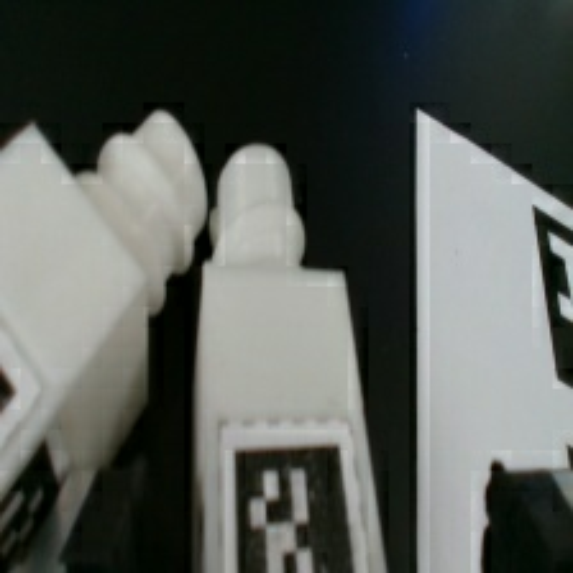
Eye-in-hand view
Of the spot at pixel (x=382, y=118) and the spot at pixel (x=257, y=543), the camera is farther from the spot at pixel (x=382, y=118).
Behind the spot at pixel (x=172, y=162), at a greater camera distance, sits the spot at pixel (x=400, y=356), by 2.9 cm.
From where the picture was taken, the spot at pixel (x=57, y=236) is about 7.4 cm away.
